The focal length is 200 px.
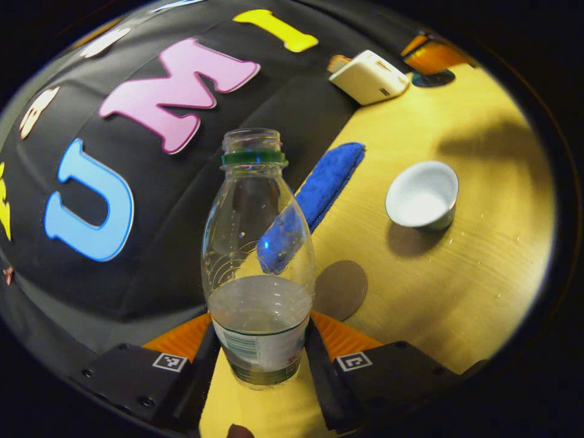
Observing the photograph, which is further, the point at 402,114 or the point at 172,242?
the point at 172,242

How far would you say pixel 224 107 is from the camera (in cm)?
38.8

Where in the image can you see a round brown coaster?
[340,289]

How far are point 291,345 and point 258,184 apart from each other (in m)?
0.099

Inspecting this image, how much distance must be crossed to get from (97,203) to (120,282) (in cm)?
30.0

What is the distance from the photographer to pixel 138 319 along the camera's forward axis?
1.574 feet

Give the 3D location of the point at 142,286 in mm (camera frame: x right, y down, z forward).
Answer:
(-458, 244, 449)

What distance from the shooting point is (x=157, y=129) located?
0.334 m

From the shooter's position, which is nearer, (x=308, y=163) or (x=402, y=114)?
(x=402, y=114)

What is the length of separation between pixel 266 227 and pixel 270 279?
0.025 metres

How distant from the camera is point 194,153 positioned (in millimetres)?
400

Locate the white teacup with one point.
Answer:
(423, 194)

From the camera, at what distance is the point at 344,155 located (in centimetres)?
43.5

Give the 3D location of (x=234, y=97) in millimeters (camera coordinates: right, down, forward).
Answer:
(-128, -347, 389)

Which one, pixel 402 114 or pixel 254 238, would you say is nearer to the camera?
pixel 254 238

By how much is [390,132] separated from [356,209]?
245mm

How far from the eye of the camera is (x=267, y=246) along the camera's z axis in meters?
0.079

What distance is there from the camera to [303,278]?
3.47 inches

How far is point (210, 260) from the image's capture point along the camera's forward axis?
0.265ft
